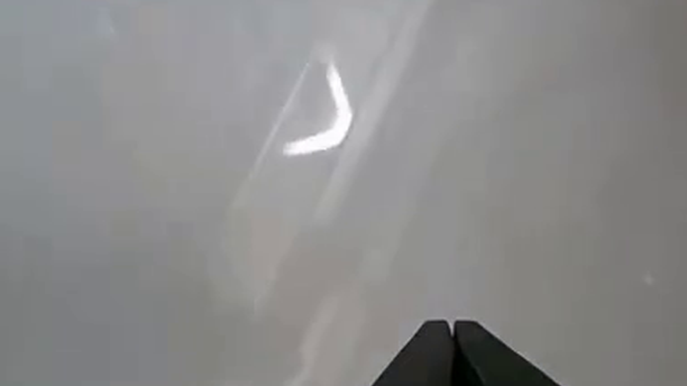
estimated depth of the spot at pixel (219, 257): 27.4 centimetres
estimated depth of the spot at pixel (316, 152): 29.5 centimetres
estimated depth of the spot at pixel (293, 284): 28.1 centimetres
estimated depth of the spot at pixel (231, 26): 29.4 centimetres
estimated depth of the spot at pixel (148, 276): 26.5 centimetres
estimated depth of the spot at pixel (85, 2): 27.8 centimetres
